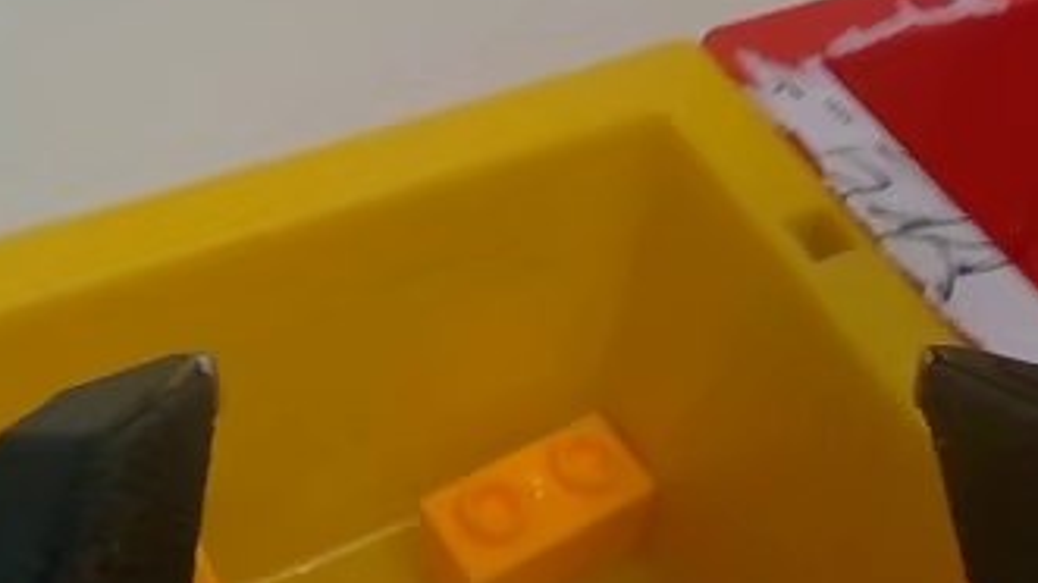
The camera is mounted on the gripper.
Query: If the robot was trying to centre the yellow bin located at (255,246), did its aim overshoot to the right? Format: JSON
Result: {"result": "yes"}
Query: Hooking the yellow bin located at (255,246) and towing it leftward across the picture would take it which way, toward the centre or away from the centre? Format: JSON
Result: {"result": "away from the centre"}
